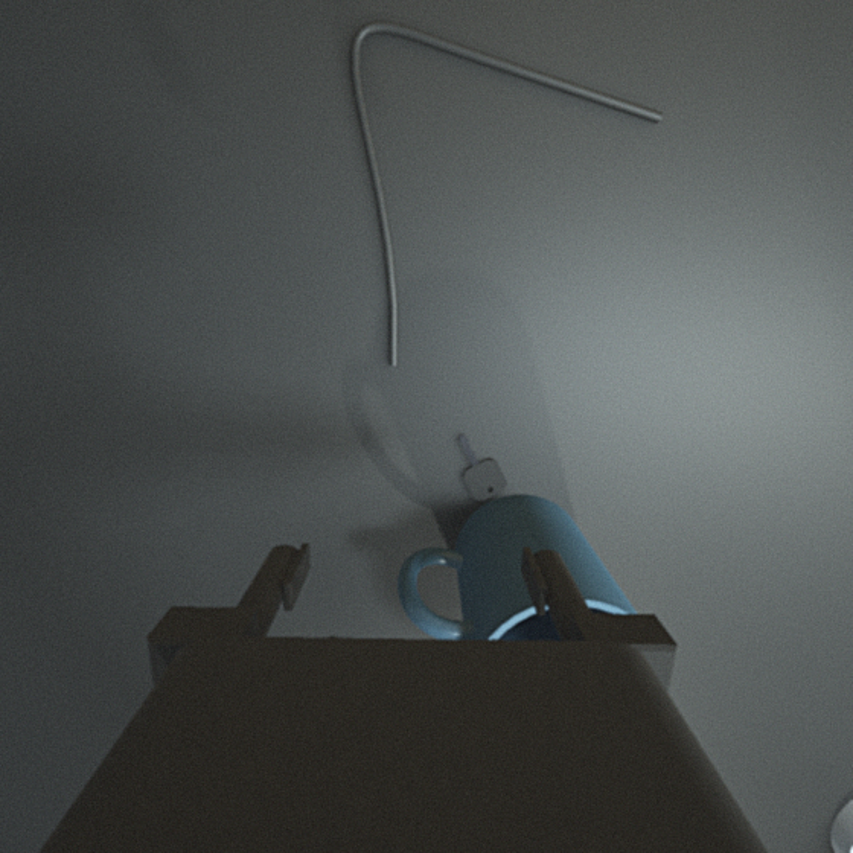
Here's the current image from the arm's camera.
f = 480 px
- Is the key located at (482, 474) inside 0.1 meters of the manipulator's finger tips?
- No.
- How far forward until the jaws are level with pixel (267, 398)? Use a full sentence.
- The approach depth from the fingertips to pixel (267, 398) is about 14.3 centimeters.
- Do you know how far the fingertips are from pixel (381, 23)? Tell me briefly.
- Straight-line range from the fingertips to pixel (381, 23): 25.8 centimeters.
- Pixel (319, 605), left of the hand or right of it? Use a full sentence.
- Relative to my fingers, pixel (319, 605) is on my left.
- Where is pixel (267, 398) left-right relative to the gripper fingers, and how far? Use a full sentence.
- I need to move sideways to line up with pixel (267, 398), and the move is 9.2 centimeters left.
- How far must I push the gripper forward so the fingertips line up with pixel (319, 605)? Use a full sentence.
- In the gripper's forward direction, the gap from the tips to pixel (319, 605) measures 14.2 centimeters.
